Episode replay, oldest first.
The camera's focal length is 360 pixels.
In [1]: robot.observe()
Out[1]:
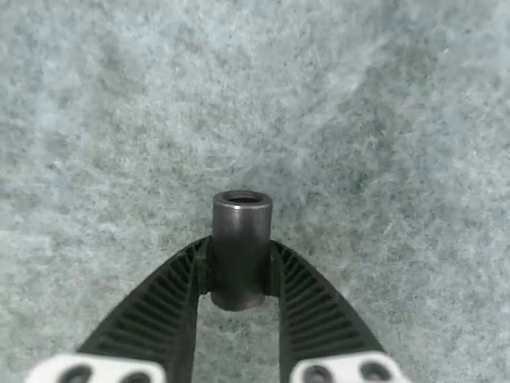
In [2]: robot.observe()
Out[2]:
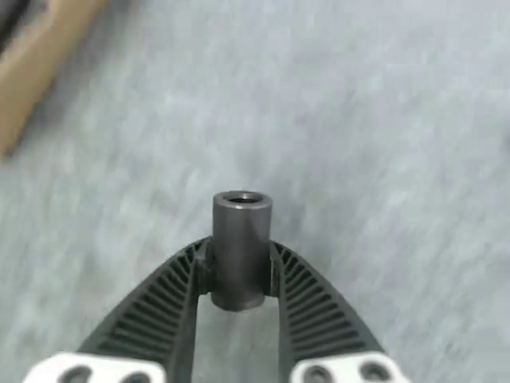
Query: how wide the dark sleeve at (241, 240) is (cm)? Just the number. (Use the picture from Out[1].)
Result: 1.8
